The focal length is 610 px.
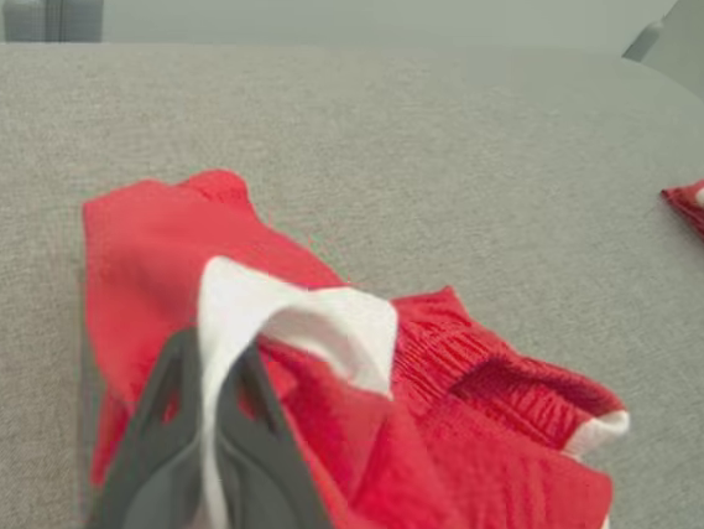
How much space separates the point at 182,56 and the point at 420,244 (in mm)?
182

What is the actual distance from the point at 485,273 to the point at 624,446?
0.09 meters

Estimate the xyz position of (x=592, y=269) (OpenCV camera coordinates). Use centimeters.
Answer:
(11.9, 0.4, 35.0)

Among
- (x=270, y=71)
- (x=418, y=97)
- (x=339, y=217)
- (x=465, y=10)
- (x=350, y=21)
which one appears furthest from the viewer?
(x=465, y=10)

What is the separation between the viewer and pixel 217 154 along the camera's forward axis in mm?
293

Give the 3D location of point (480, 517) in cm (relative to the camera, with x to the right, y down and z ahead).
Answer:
(3.7, 7.4, 18.6)

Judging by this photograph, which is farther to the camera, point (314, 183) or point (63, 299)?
point (314, 183)

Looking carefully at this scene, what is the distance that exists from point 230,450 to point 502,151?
0.35 m

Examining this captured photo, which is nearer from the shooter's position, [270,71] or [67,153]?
[67,153]

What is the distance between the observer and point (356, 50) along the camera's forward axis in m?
0.44

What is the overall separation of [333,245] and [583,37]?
37.40 inches

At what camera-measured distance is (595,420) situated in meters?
0.22

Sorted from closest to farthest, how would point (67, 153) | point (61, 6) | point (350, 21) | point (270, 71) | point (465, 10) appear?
point (67, 153)
point (270, 71)
point (61, 6)
point (350, 21)
point (465, 10)

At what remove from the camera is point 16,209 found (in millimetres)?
222

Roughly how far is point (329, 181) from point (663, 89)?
405 mm

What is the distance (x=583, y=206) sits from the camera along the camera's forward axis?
391mm

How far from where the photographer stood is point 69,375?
0.19 metres

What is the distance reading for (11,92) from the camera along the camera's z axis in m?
0.28

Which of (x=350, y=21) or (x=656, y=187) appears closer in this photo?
(x=656, y=187)

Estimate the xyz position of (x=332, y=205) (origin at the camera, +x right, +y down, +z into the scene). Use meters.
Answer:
(-0.010, -0.029, 0.300)

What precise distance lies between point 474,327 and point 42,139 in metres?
0.20

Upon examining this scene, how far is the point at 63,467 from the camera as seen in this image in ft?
0.55

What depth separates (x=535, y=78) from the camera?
51.0cm
